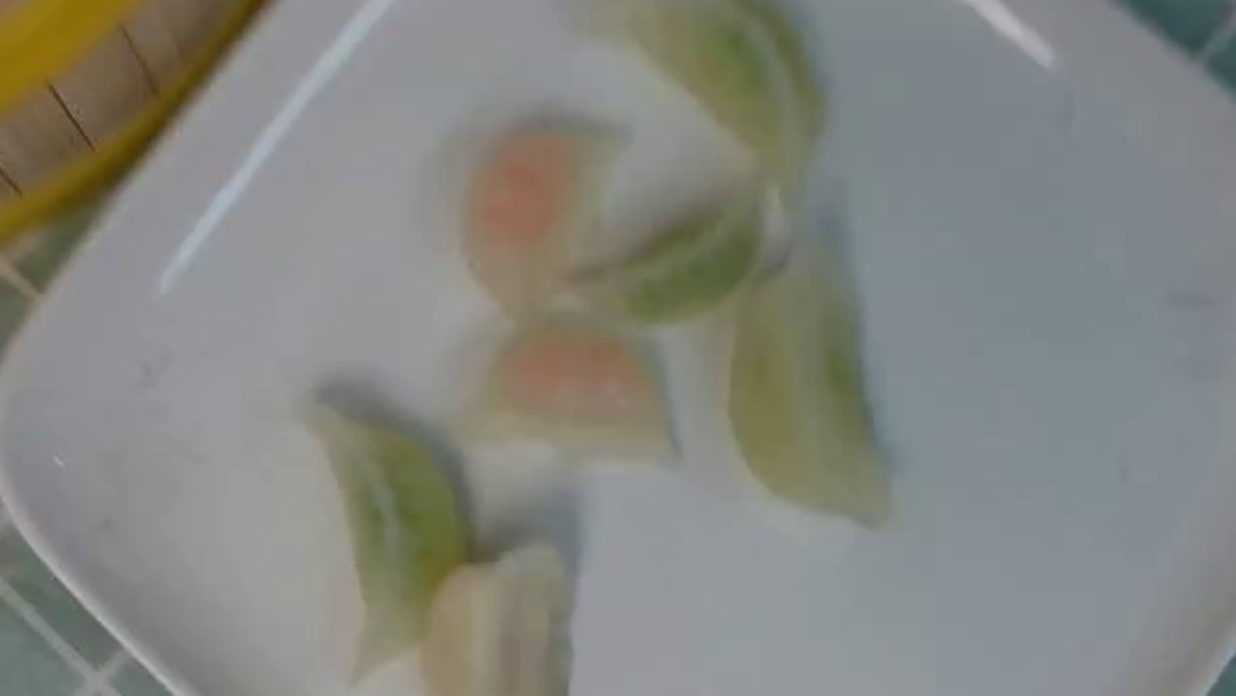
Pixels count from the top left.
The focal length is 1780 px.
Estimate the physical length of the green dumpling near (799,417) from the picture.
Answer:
2.1 inches.
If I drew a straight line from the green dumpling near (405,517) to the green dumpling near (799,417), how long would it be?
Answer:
3.3 inches.
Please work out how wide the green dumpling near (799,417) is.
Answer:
1.1 inches.
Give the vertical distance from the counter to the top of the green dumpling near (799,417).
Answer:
0.8 inches.
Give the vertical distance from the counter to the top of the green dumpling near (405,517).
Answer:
0.6 inches.
